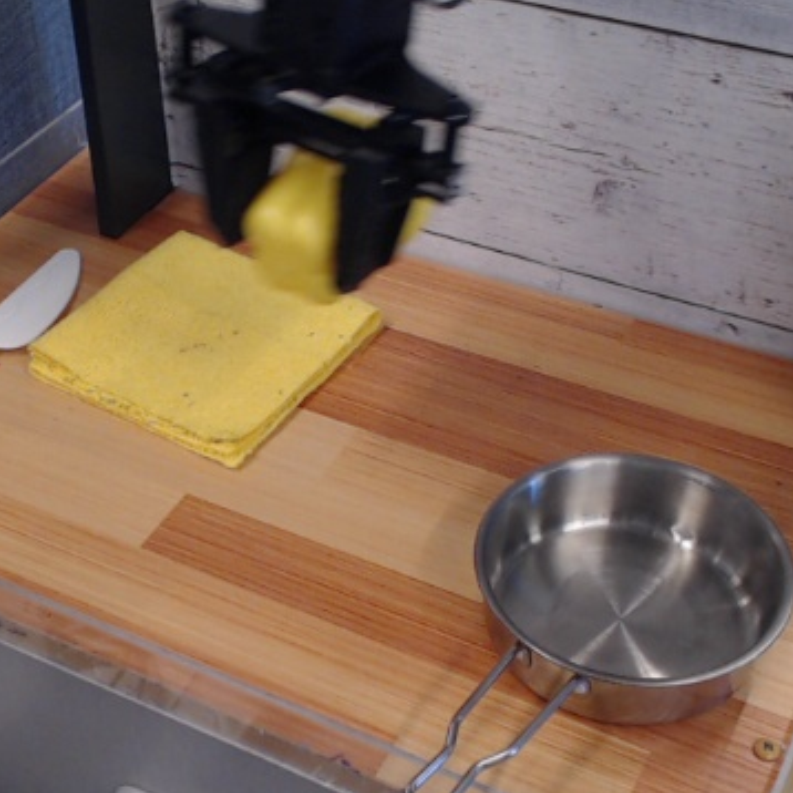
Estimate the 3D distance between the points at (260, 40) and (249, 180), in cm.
5.5
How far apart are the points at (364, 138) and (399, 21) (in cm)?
3.6
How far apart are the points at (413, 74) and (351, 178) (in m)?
0.034
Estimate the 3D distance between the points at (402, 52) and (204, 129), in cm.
6.4
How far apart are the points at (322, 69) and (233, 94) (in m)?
0.040
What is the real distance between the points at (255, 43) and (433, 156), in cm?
6.3
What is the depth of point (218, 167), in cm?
41.7
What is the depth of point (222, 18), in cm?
40.5
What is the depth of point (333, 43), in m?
0.372
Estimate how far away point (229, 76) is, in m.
0.406
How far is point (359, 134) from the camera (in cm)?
39.7
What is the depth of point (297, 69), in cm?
38.4
